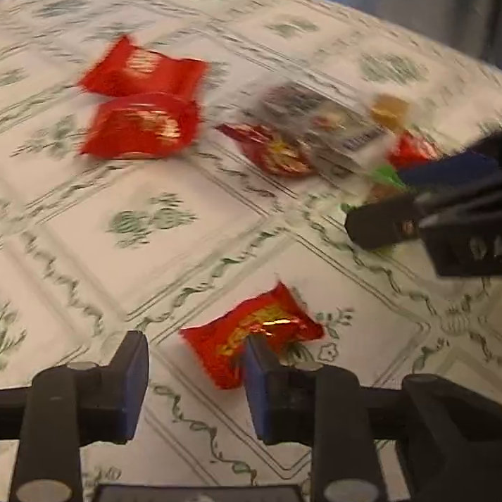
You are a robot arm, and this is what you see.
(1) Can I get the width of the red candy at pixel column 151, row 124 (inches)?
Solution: It measures about 1.3 inches.
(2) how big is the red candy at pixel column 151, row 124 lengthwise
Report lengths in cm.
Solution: Roughly 5.5 centimeters at its longest.
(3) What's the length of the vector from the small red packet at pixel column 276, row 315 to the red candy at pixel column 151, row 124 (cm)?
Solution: Somewhere around 11.9 centimeters.
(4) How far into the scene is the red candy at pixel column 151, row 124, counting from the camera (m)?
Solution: The depth is 0.259 meters.
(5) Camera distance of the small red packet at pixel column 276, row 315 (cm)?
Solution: I'd estimate 19.1 centimeters.
